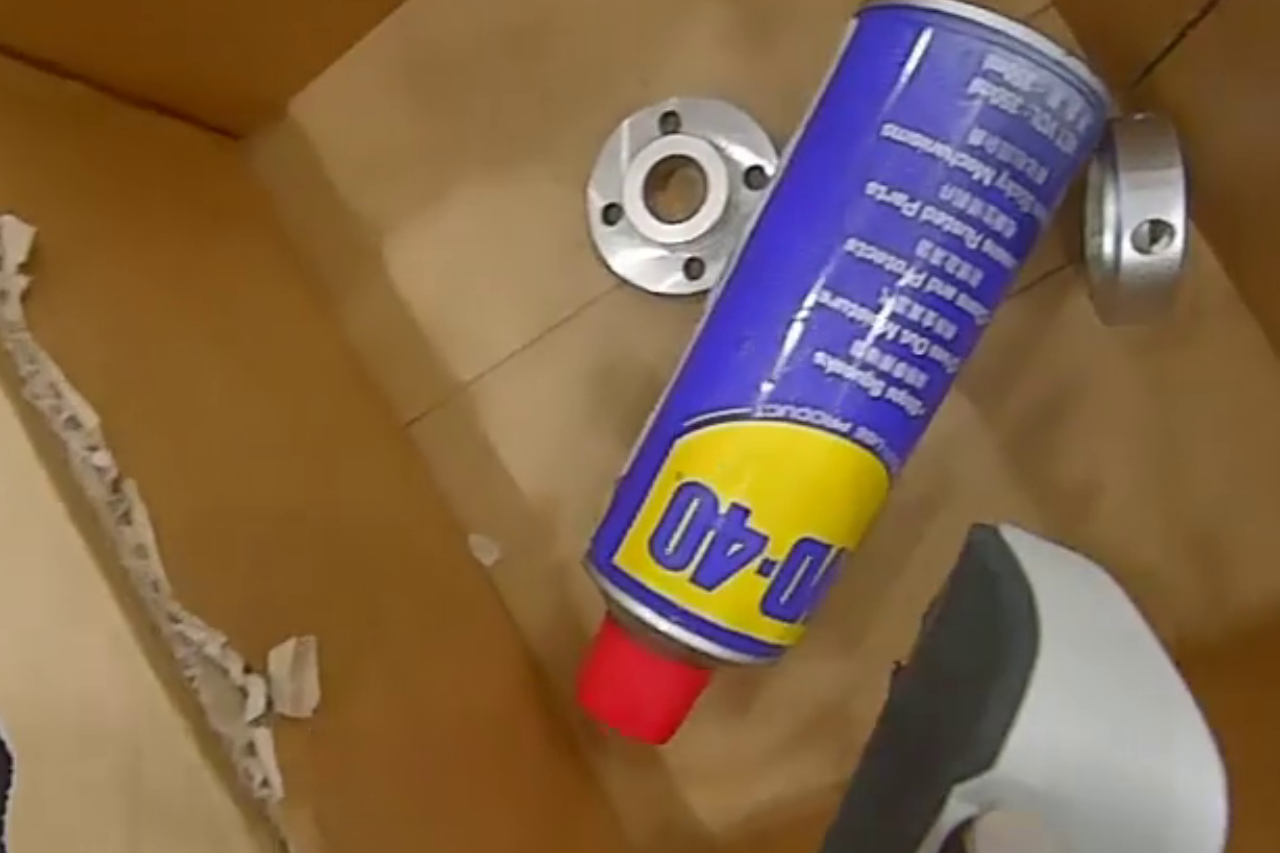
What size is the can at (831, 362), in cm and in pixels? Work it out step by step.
Physical size ≈ 20.2 cm
Edges: (641, 737), (1006, 19)
Apparent size = √((1006 - 641)² + (737 - 19)²) = 805 px
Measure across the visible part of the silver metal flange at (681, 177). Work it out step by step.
Physical size ≈ 5.8 cm
Edges: (626, 280), (722, 101)
Apparent size = √((722 - 626)² + (280 - 101)²) = 203 px
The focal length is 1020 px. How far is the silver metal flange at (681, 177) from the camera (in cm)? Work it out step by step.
Depth = focal length · physical size / apparent size = 1020 · 5.8 / 203 = 29.1 cm
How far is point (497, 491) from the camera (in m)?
0.336
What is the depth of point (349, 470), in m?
0.298
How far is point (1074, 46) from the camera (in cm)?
26.6
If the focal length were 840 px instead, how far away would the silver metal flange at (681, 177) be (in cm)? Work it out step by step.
Depth = focal length · physical size / apparent size = 840 · 5.8 / 203 = 24.0 cm
